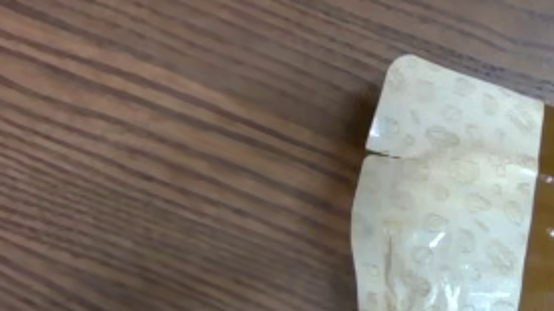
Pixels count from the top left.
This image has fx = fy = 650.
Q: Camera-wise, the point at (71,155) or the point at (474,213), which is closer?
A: The point at (474,213) is the nearer one.
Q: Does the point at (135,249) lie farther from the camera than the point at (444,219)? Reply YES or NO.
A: YES
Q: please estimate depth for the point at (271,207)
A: About 21.3cm.
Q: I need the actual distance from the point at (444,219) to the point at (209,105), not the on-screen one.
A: Close to 9.6cm.
